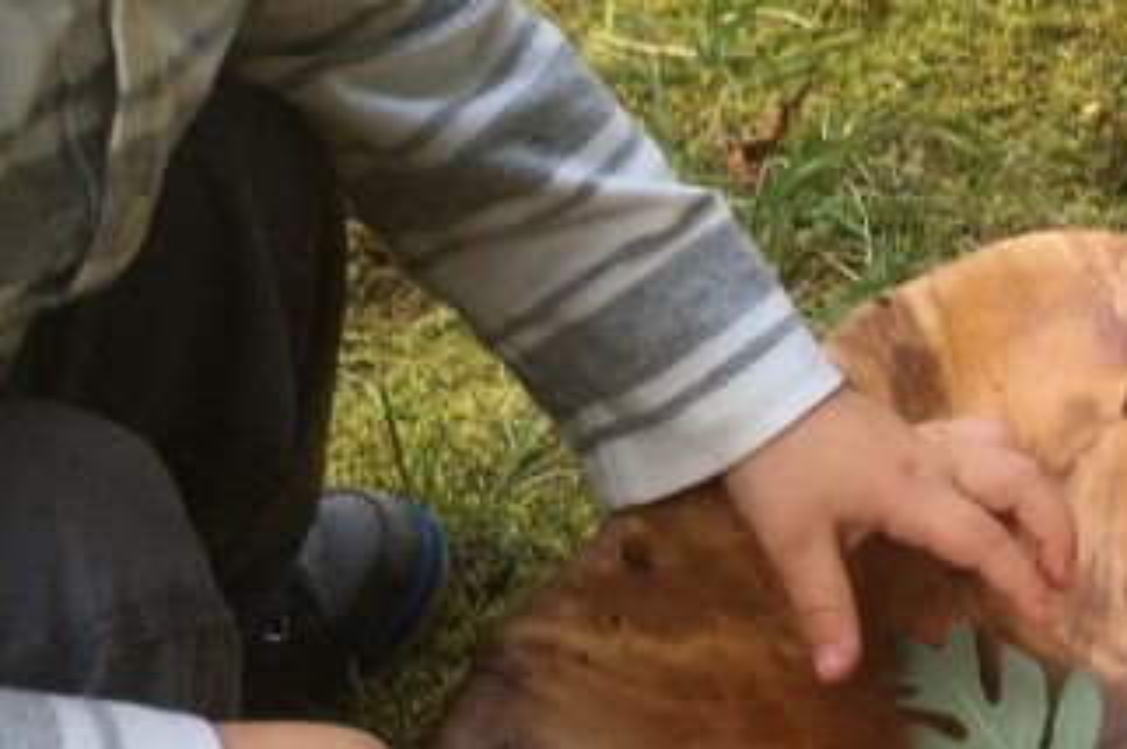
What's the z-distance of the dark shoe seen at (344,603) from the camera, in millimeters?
1245
